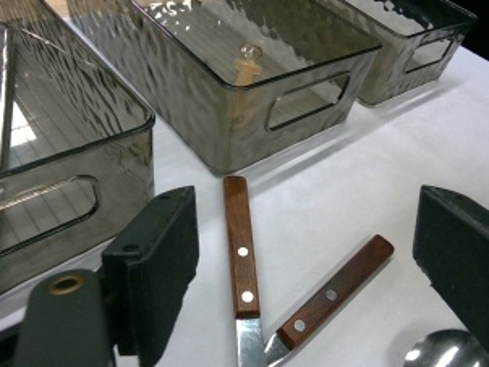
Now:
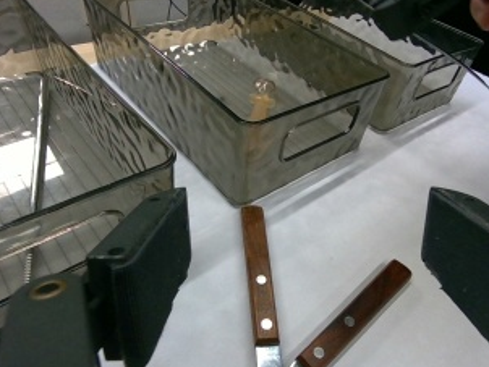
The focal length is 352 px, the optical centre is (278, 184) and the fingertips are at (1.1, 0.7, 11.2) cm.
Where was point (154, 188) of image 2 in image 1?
[131, 153]
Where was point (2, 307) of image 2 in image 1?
out of view
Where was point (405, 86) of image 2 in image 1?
[396, 59]
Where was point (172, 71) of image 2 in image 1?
[153, 29]
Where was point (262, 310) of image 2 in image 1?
[243, 282]
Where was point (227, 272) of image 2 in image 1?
[207, 243]
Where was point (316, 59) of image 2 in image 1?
[306, 25]
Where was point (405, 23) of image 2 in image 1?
out of view
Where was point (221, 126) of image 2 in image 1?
[204, 91]
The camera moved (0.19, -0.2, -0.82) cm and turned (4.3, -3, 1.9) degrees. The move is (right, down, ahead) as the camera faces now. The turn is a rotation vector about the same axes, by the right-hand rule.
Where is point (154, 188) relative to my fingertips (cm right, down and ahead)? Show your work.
In image 1: (131, 153)
Lens distortion: small
With the camera's turn undone = (131, 153) rotated by (-4.3, 3, -1.9) degrees = (152, 184)
Shift in y = 184 - 188 = -4 px, too small to triangulate
Estimated depth ≈ 17.6 cm
Right of the camera = (x - centre x) · depth / focal length = (154 - 278) · 17.6 / 352 = -6.2 cm
Down from the camera = (y - centre y) · depth / focal length = (188 - 184) · 17.6 / 352 = 0.2 cm
From the fingertips = (right, down, depth) - fingertips = (-6.2, 0.2, 17.6) - (1.1, 0.7, 11.2) = (-7.3, -0.5, 6.4) cm
Between the fingers? no
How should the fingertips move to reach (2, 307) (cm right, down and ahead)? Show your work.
In image 1: out of view, so can't triangulate
Estimated depth ≈ 15.6 cm
Right of the camera ≈ -12.4 cm
Down from the camera ≈ 5.6 cm
From the fingertips = (right, down, depth) - fingertips = (-12.4, 5.6, 15.6) - (1.1, 0.7, 11.2) = (-13.5, 4.9, 4.4) cm
Between the fingers? no
